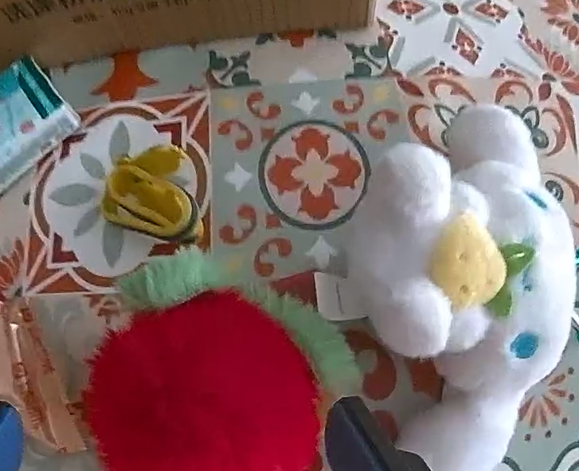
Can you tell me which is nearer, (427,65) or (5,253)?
(5,253)

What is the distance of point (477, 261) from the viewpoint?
0.141 m

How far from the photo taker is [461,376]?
0.153m

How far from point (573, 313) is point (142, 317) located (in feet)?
0.591

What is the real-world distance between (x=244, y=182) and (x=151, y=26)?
0.096 m

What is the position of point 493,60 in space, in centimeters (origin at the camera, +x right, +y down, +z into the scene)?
(11.4, -9.3, 23.8)

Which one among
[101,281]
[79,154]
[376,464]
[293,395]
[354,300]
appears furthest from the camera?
[79,154]

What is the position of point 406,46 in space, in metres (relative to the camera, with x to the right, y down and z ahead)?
(0.065, -0.098, 0.242)

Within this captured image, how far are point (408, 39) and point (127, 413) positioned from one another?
223mm

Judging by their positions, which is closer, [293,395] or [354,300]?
[293,395]

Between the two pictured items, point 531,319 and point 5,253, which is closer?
point 531,319

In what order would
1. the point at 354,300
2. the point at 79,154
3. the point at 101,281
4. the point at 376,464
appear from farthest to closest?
the point at 79,154, the point at 101,281, the point at 354,300, the point at 376,464

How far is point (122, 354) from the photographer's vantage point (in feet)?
0.448

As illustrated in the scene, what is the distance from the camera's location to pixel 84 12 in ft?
0.684

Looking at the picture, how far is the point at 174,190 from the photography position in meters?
0.185

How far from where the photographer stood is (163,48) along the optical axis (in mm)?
248

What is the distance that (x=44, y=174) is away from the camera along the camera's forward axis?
0.736 feet

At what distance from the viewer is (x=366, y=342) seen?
194 mm

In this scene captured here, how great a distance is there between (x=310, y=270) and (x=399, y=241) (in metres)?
0.065

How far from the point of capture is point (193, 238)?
0.685ft

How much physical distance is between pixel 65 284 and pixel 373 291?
14.0cm

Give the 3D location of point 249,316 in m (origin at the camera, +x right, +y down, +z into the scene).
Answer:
(-0.011, 0.024, 0.141)

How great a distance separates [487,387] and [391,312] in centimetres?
5.0
